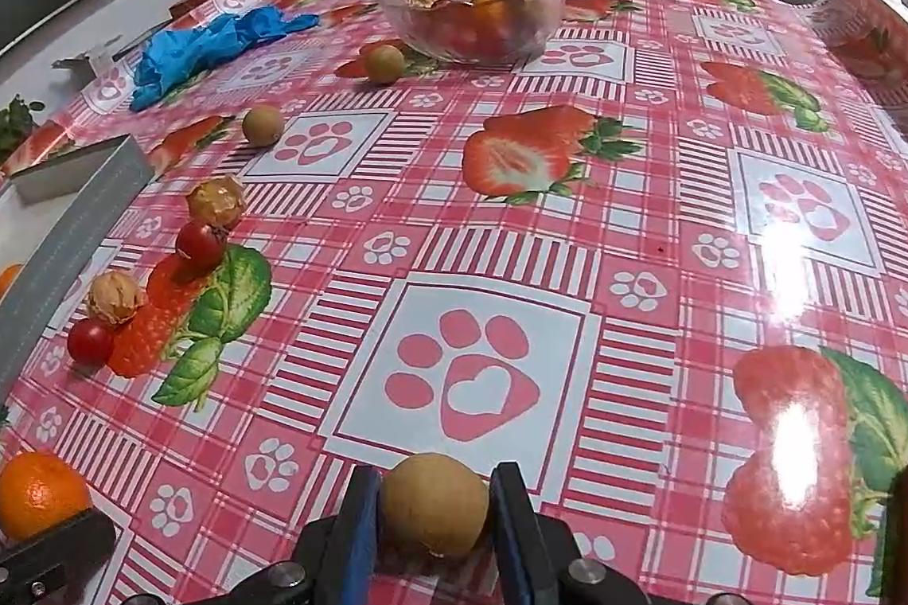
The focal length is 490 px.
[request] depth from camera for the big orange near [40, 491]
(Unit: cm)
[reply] Its depth is about 12.1cm.
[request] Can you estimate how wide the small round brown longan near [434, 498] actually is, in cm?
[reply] Probably around 2.5cm.
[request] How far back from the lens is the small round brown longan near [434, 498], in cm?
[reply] It's about 10.6cm away.
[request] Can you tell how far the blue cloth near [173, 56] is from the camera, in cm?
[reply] Approximately 37.8cm.
